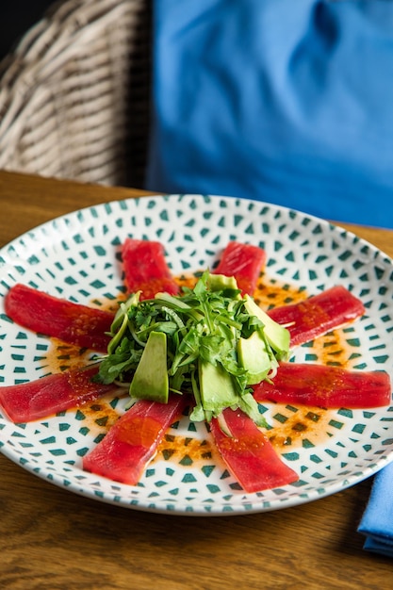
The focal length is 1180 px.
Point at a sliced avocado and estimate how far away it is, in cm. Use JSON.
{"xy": [152, 370], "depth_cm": 75.5}
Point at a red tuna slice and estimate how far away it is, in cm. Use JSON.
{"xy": [58, 318], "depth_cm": 84.3}
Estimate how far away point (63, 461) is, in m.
0.73
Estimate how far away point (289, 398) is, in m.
0.78
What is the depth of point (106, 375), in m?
0.78
